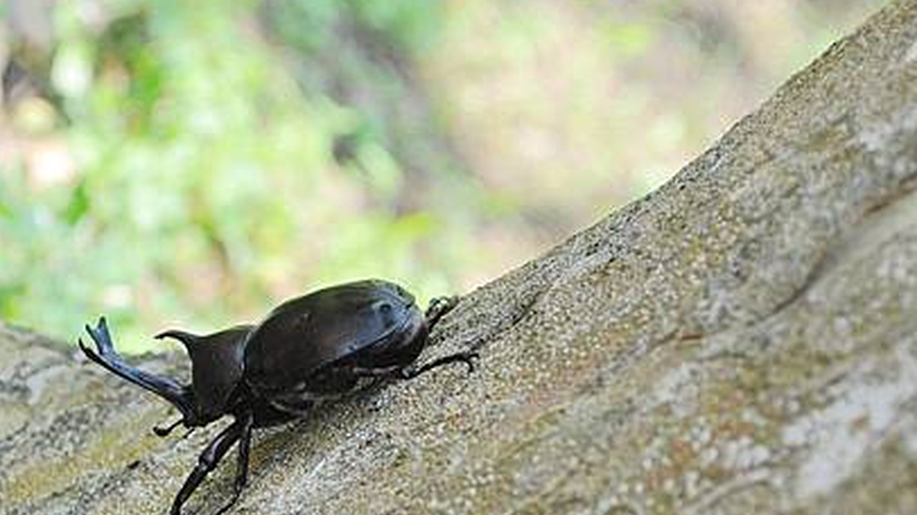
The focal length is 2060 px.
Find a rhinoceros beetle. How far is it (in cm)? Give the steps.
Position in the image: (283, 367)
Opposite edges: (156, 430), (455, 303)
Span in pixels = √((455 - 156)² + (430 - 303)²) = 325 px
True span ≈ 4.6 cm
Depth = focal length × true span / span in pixels = 2060 × 4.6 / 325 = 29.2 cm
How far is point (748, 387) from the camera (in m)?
0.225
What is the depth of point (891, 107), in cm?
23.7
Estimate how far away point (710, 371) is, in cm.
22.9
